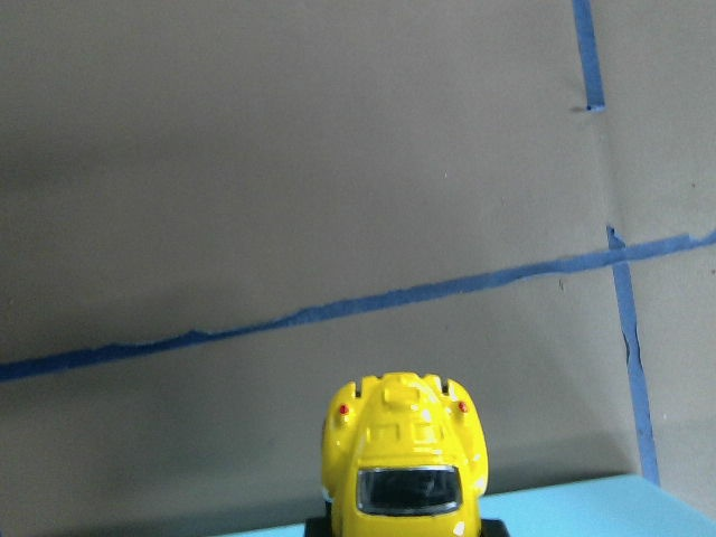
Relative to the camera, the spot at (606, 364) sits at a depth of 315 mm.
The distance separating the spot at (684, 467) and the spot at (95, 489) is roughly 358 mm.
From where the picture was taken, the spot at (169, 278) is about 295 mm away.
